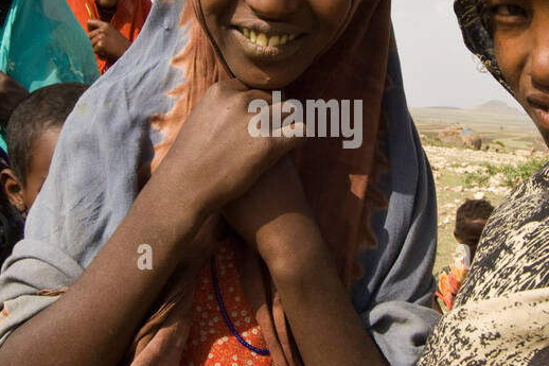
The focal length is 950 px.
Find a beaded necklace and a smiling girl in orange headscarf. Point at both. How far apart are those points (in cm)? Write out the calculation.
Beaded necklace: at (228, 318), depth ≈ 80.3 cm
Smiling girl in orange headscarf: at (223, 224), depth ≈ 80.1 cm
Offset in the image plane ≈ 8.1 cm
Depth offset = 80.3 - 80.1 = 0.2 cm
Distance = sqrt(offset in the image plane^2 + depth offset^2) = sqrt(8.1^2 + 0.2^2) = 8.1 cm
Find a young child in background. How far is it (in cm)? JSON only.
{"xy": [19, 191], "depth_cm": 118.4}
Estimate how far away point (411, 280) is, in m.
0.835
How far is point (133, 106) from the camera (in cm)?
80.6
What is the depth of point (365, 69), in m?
0.838
